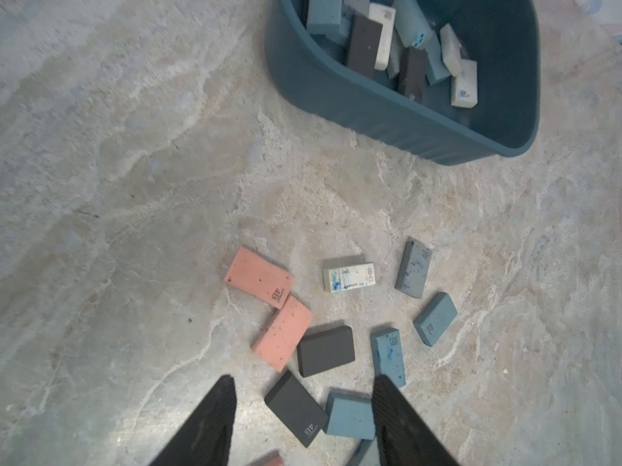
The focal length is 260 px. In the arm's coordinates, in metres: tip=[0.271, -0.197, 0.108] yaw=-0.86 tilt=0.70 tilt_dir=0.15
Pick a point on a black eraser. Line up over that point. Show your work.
Black eraser: at (296, 407)
Going straight down, the gripper lands at: (249, 328)
Offset right in the picture ≈ 0.031 m
Offset up in the picture ≈ -0.051 m
Picture right, in the arm's axes = (cos(yaw), sin(yaw)) = (cos(-0.86), sin(-0.86)) = (0.652, -0.758)
Picture up, in the arm's axes = (-sin(yaw), cos(yaw)) = (0.758, 0.652)
Move = offset right · picture right + offset up · picture up = 0.031 · (0.652, -0.758) + (-0.051) · (0.758, 0.652) = (-0.018, -0.057) m
Target = tip + move = (0.271, -0.197) + (-0.018, -0.057) = (0.253, -0.254) m
Length of the move = √((-0.018)² + (-0.057)²) = 0.060 m
Lined up before the move (within 0.02 m)? 0.060 ≥ 0.02, so no
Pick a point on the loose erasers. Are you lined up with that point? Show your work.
Loose erasers: at (325, 350)
Going straight down, the gripper lands at: (249, 328)
Offset right in the picture ≈ 0.055 m
Offset up in the picture ≈ -0.018 m
Picture right, in the arm's axes = (cos(yaw), sin(yaw)) = (cos(-0.86), sin(-0.86)) = (0.652, -0.758)
Picture up, in the arm's axes = (-sin(yaw), cos(yaw)) = (0.758, 0.652)
Move = offset right · picture right + offset up · picture up = 0.055 · (0.652, -0.758) + (-0.018) · (0.758, 0.652) = (0.022, -0.053) m
Target = tip + move = (0.271, -0.197) + (0.022, -0.053) = (0.293, -0.250) m
Length of the move = √(0.022² + (-0.053)²) = 0.057 m
Lined up (within 0.02 m)? 0.057 ≥ 0.02, so no
